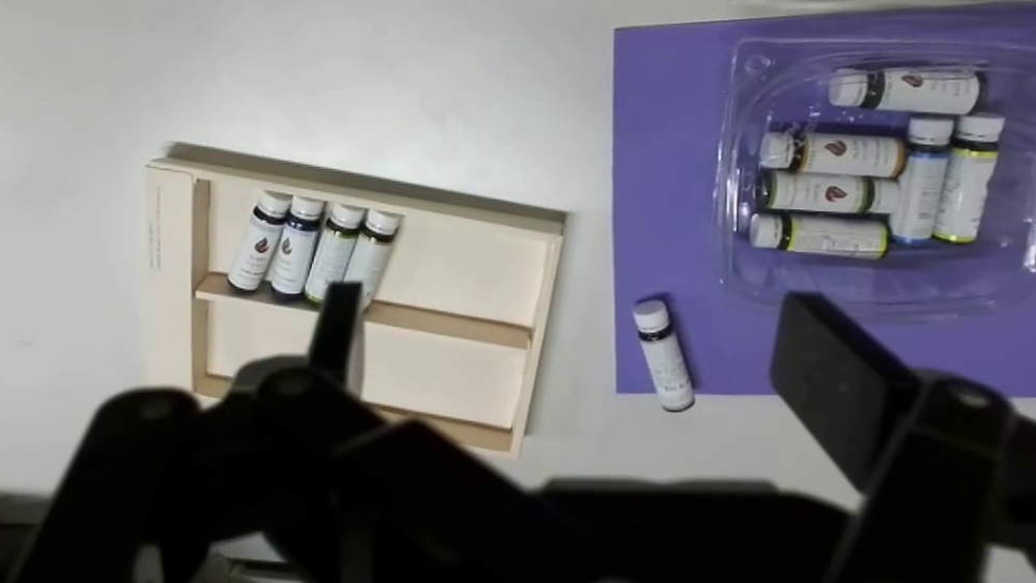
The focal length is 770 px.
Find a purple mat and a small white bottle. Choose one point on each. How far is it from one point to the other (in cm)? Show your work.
Purple mat: at (657, 162), depth: about 50.2 cm
Small white bottle: at (665, 360), depth: about 52.3 cm
Difference across the image: about 13.4 cm
Depth difference = 52.3 - 50.2 = 2.1 cm
Straight-line distance = sqrt(difference across the image^2 + depth difference^2) = sqrt(13.4^2 + 2.1^2) = 13.6 cm
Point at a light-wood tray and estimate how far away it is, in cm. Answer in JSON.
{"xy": [446, 323], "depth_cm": 55.0}
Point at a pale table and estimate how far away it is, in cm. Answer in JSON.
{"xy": [405, 35], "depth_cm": 49.8}
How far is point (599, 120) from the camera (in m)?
0.500
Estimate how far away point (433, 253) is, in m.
0.541
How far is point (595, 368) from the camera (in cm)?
55.8
